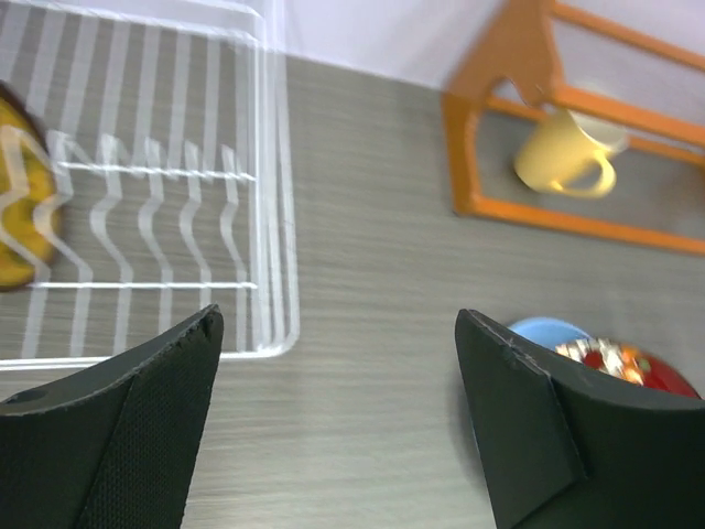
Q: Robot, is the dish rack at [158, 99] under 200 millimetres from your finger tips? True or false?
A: false
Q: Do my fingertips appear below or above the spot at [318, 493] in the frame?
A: above
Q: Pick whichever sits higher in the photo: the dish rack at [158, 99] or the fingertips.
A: the dish rack at [158, 99]
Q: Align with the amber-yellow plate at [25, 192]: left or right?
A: left
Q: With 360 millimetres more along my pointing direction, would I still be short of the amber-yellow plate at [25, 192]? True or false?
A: false
